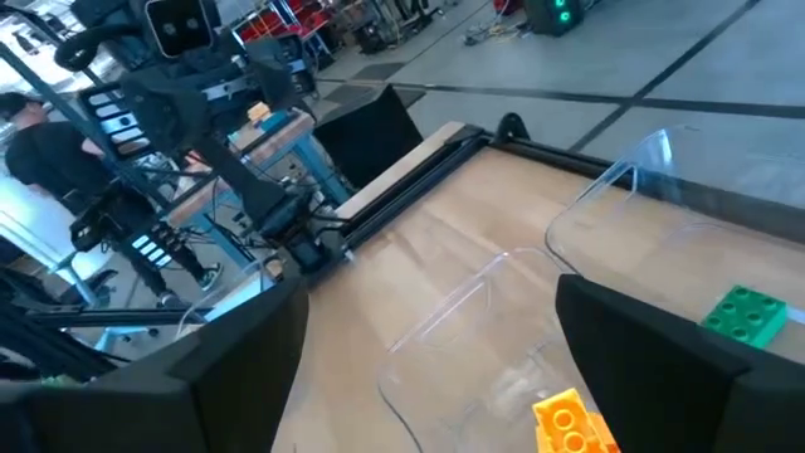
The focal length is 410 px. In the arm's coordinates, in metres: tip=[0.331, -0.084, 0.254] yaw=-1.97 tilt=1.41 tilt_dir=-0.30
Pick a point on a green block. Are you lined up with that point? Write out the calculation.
Green block: pixel (747, 316)
Where the gripper would land if lowered straight down: below the picture
Error right in the picture ≈ 0.130 m
Error up in the picture ≈ 0.126 m
Picture right, in the arm's axes = (cos(yaw), sin(yaw)) = (cos(-1.97), sin(-1.97)) = (-0.389, -0.921)
Picture up, in the arm's axes = (-sin(yaw), cos(yaw)) = (0.921, -0.389)
Move = error right · picture right + error up · picture up = 0.130 · (-0.389, -0.921) + 0.126 · (0.921, -0.389) = (0.065, -0.169) m
New position = tip + move = (0.331, -0.084) + (0.065, -0.169) = (0.396, -0.253) m
Distance to move = √(0.065² + (-0.169)²) = 0.181 m
Lined up (within 0.02 m)? 0.181 ≥ 0.02, so no
